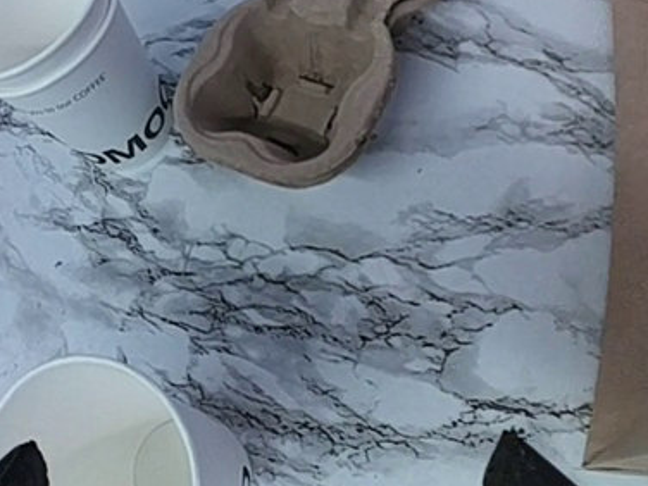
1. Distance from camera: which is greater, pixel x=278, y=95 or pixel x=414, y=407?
Pixel x=278, y=95.
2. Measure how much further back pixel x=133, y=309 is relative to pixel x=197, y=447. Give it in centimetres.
13.3 cm.
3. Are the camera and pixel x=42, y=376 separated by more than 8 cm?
Yes.
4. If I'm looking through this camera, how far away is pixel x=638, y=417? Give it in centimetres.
21.9 cm.
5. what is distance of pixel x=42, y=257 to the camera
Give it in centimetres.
33.7 cm.
